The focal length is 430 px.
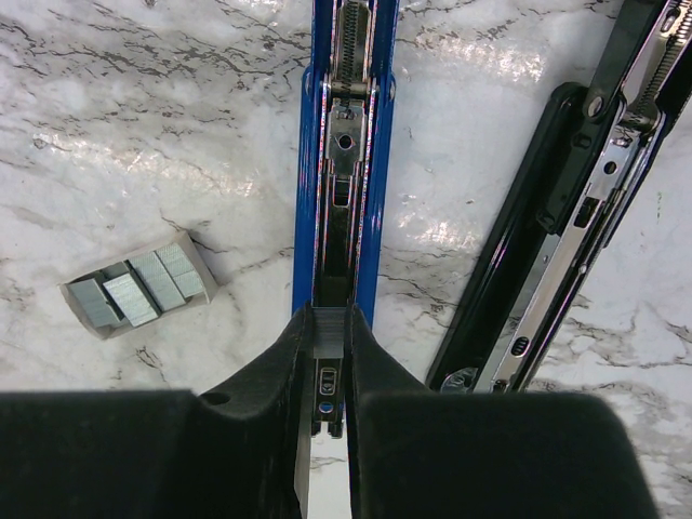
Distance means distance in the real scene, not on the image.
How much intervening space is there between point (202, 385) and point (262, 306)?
2.23 inches

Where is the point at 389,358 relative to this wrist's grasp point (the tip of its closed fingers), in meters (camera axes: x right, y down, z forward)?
(0.016, 0.003, -0.050)

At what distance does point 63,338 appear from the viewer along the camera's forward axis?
197mm

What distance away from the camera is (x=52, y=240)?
175mm

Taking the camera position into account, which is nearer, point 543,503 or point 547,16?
point 543,503

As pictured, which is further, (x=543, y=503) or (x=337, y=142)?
(x=337, y=142)

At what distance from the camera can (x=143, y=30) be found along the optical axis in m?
0.142

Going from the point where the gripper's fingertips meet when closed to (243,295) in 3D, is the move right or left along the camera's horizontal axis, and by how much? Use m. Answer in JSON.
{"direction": "left", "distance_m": 0.040}

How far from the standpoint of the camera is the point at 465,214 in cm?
16.9

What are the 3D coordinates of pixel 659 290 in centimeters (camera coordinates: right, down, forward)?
(13.5, 1.2, 18.3)

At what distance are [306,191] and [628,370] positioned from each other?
0.579 feet

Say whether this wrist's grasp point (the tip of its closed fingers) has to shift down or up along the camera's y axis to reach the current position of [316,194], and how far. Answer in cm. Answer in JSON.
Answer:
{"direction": "up", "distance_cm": 4.2}

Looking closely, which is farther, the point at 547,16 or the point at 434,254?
the point at 434,254

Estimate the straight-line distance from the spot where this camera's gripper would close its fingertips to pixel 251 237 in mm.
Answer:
51

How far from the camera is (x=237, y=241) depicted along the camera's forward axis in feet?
0.574

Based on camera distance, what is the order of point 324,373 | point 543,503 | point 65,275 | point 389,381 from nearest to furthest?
point 543,503 < point 389,381 < point 324,373 < point 65,275

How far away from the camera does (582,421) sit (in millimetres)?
32

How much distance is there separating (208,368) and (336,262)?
100 mm

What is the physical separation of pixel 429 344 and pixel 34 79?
0.613ft

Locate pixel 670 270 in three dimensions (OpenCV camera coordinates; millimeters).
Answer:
(137, 4, 179)

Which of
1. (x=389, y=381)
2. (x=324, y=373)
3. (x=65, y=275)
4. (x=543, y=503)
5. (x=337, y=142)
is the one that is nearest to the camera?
(x=543, y=503)

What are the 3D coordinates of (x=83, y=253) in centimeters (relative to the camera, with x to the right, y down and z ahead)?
(-11.2, -0.3, 17.8)

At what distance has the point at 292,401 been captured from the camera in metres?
0.084

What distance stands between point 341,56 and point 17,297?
17.7cm

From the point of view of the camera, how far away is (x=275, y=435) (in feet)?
0.217

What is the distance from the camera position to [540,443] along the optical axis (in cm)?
3.1

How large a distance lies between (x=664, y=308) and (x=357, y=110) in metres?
0.164
